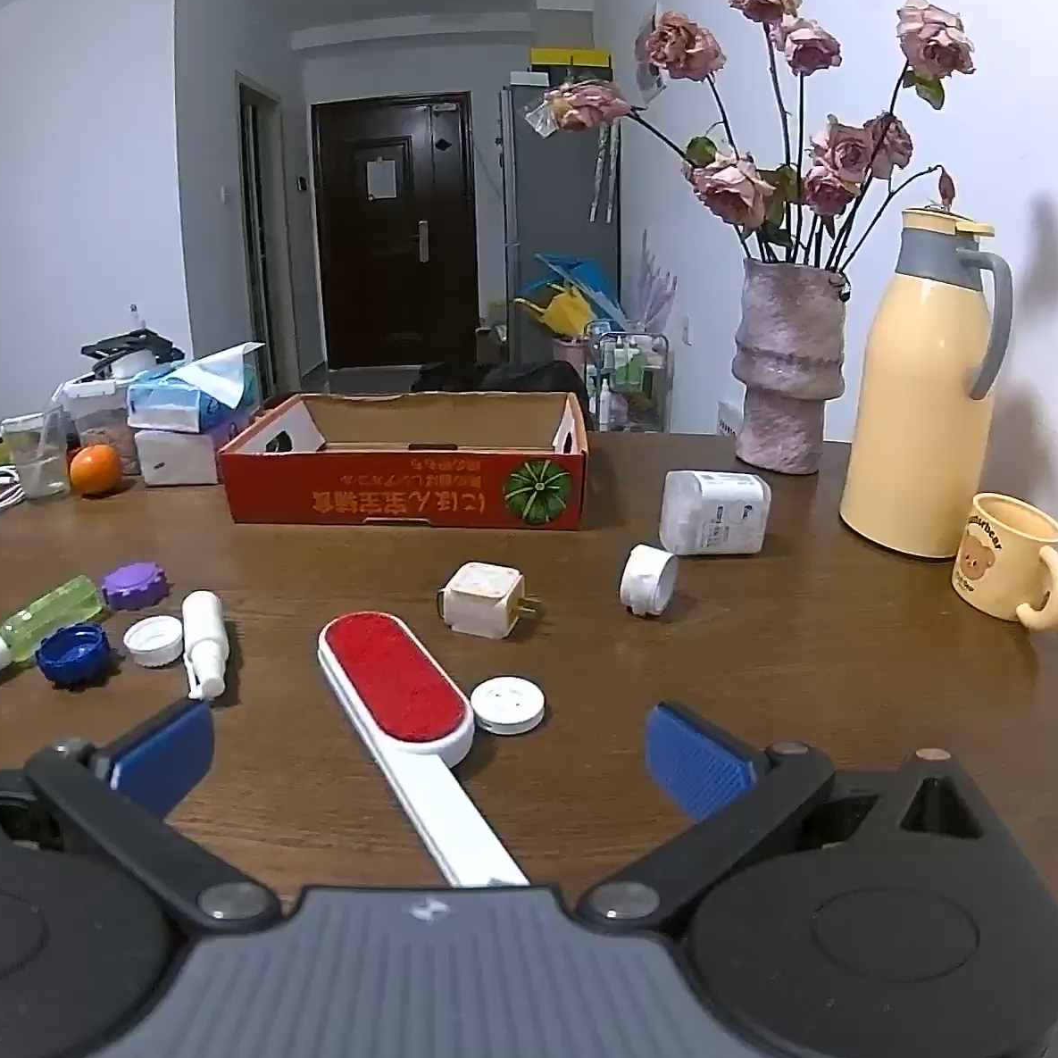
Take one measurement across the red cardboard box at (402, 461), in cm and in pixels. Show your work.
Physical size ~ 32.8 cm
Edges: (220, 461), (586, 461)
Size in the image = 586 - 220 = 366 px
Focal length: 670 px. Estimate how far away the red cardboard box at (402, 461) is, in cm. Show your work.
Depth = focal length * physical size / size in the image = 670 * 32.8 / 366 = 60.0 cm
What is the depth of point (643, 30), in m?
1.91
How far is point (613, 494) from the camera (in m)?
0.65
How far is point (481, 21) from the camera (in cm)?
355.7
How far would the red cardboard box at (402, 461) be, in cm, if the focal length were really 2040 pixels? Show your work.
Depth = focal length * physical size / size in the image = 2040 * 32.8 / 366 = 182.8 cm
